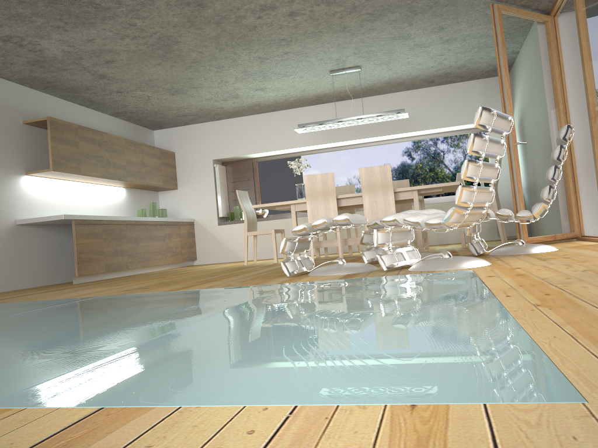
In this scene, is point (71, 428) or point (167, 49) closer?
point (71, 428)

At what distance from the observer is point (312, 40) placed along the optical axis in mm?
5712

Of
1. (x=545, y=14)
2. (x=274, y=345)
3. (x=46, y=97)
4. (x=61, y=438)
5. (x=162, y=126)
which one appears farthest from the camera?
(x=162, y=126)

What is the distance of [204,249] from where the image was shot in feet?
29.3

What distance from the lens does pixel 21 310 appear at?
3161 millimetres

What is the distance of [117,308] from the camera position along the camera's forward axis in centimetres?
277

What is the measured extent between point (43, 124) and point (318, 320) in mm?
5803

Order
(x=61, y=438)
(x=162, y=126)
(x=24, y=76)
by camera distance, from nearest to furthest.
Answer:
(x=61, y=438) < (x=24, y=76) < (x=162, y=126)

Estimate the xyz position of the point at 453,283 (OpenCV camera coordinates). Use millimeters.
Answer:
(735, 359, 2462)

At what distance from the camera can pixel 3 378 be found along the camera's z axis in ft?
4.24

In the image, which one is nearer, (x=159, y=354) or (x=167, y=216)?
(x=159, y=354)

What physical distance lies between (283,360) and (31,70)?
230 inches

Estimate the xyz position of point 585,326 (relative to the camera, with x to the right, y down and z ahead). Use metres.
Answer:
(0.71, 0.29, 1.27)

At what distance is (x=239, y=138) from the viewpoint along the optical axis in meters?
8.82

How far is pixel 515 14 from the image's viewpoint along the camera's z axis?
5.26 meters

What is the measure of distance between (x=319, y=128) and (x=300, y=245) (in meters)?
3.15

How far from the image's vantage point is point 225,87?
23.3 ft

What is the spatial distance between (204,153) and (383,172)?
416cm

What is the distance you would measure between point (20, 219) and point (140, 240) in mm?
1652

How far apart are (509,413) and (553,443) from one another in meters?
0.11

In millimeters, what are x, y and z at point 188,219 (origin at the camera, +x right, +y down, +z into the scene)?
(-1867, 179, 8779)

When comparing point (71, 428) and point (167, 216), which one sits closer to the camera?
point (71, 428)

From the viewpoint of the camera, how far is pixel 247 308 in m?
2.25
